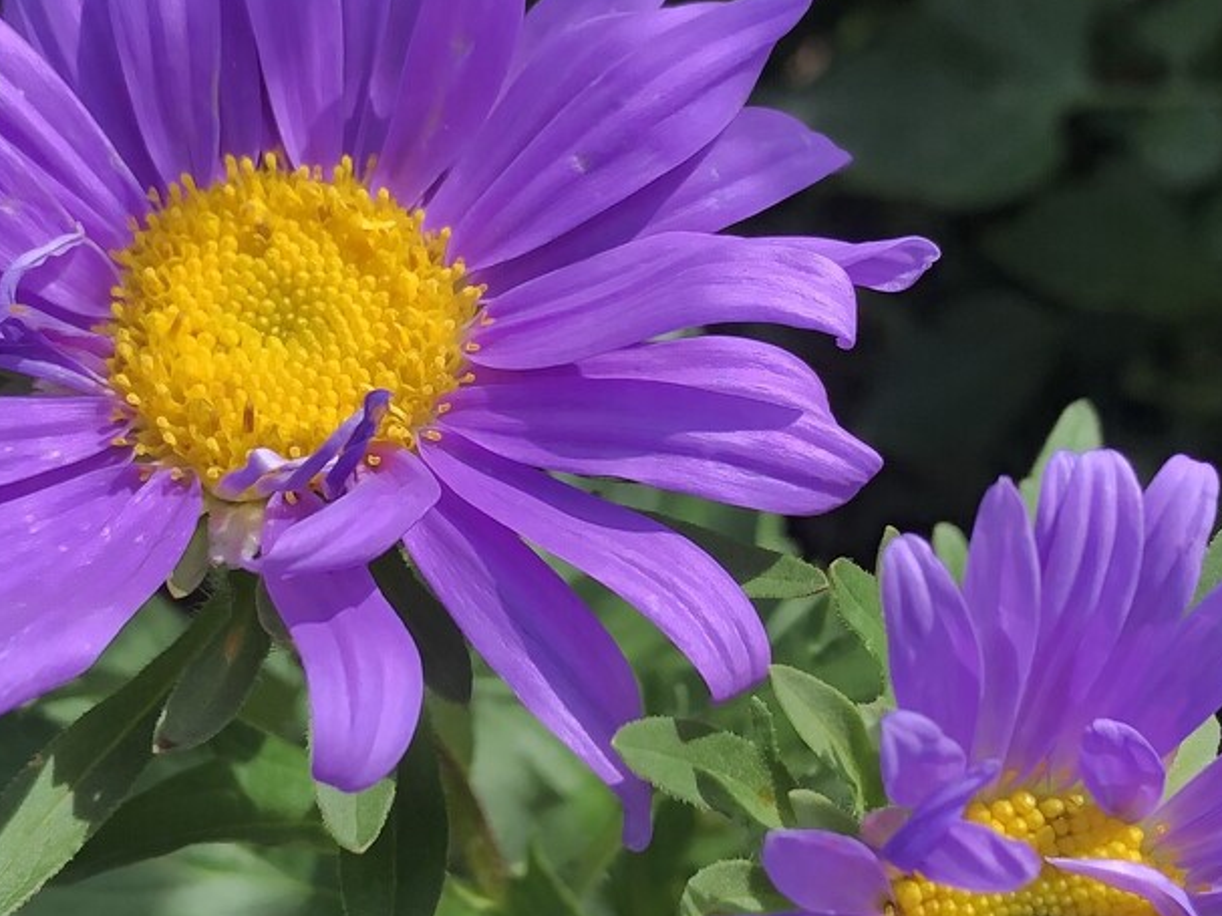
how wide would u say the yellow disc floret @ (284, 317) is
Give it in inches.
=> 1 inch
